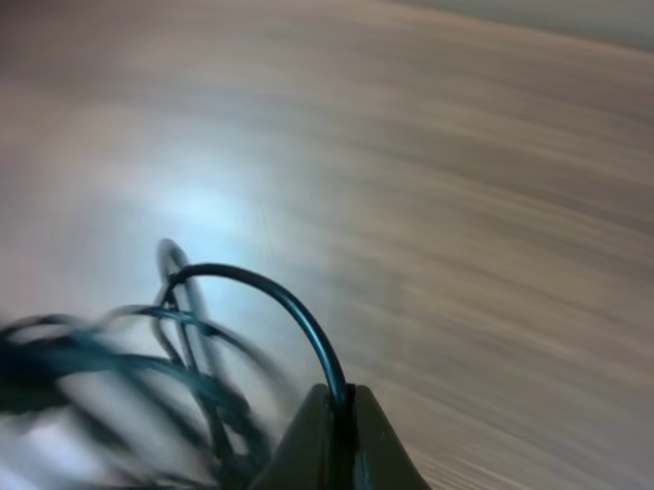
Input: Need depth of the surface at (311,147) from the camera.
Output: 54 cm
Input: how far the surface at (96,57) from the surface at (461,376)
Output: 66 cm
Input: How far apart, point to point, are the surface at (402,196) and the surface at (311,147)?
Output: 13 cm
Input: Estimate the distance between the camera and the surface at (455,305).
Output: 44 cm
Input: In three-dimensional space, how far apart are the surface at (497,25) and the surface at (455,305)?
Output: 38 cm
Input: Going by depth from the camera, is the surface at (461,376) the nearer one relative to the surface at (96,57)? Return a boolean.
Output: true
